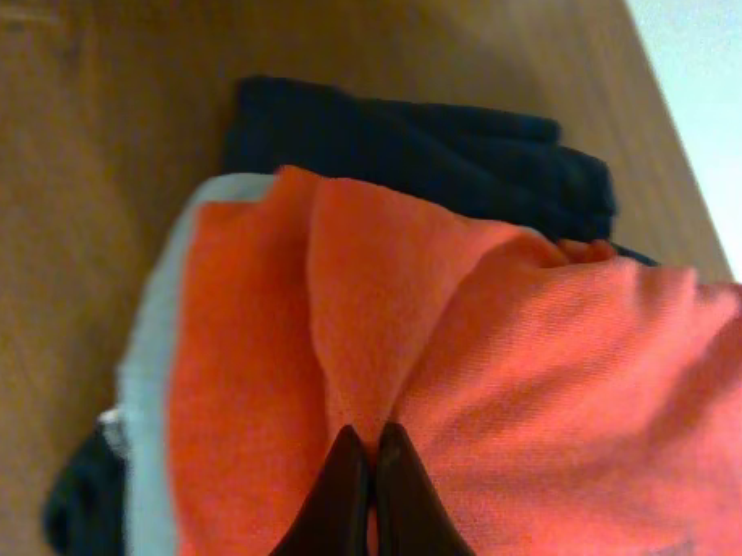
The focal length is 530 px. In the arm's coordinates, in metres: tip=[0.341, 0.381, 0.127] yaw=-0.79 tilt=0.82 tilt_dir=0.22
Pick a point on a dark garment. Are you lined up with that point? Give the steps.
Dark garment: pixel (476, 159)
Going straight down, the gripper lands at: (206, 410)
Offset right in the image ≈ 0.130 m
Offset up in the image ≈ 0.131 m
Image right, in the arm's axes = (cos(yaw), sin(yaw)) = (cos(-0.79), sin(-0.79)) = (0.704, -0.710)
Image up, in the arm's axes = (-sin(yaw), cos(yaw)) = (0.710, 0.704)
Move = offset right × image right + offset up × image up = 0.130 × (0.704, -0.710) + 0.131 × (0.710, 0.704) = (0.185, 0.000) m
Goal = tip + move = (0.341, 0.381) + (0.185, 0.000) = (0.526, 0.381) m
Length of the move = √(0.185² + 0.000²) = 0.185 m
Lined up (within 0.02 m)? 0.185 ≥ 0.02, so no
